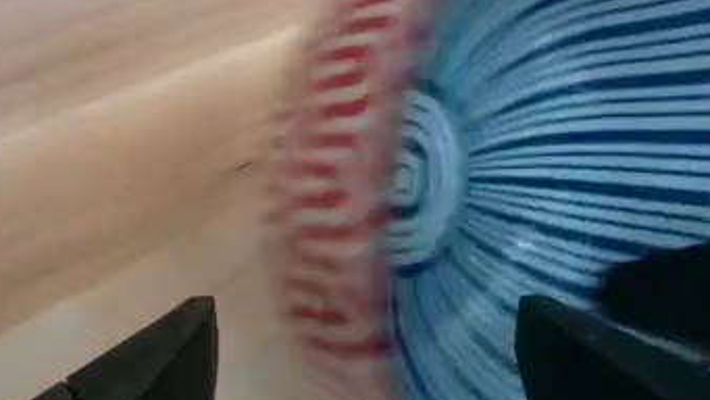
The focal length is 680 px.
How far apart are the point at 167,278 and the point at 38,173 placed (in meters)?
0.048

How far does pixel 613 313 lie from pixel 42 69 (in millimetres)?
157

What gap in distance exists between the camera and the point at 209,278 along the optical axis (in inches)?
8.03

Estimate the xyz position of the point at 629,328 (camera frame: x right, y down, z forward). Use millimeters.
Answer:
(67, 31, 169)

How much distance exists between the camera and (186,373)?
0.272ft

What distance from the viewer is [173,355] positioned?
7.9 centimetres

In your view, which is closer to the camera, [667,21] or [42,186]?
[42,186]

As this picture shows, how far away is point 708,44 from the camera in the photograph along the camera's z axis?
21.0cm

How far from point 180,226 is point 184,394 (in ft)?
0.391

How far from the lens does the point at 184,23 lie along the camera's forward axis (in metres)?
0.194

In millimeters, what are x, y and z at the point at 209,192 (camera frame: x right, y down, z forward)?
(-44, -2, 202)

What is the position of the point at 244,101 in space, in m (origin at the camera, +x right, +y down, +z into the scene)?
(-0.035, -0.031, 0.210)

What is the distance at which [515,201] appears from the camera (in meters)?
0.209

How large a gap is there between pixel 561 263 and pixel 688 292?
5.1 centimetres

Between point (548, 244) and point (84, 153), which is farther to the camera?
point (548, 244)

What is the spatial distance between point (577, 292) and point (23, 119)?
6.52 inches

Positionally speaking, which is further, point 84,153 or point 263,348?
point 263,348

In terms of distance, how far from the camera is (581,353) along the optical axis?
0.282 ft

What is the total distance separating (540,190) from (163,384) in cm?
15.9

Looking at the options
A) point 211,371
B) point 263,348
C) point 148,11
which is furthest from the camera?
point 263,348

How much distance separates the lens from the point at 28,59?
0.165 metres

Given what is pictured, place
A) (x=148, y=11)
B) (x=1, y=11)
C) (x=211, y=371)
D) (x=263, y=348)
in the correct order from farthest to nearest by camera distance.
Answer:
(x=263, y=348)
(x=148, y=11)
(x=1, y=11)
(x=211, y=371)

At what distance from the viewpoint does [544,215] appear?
0.211 metres
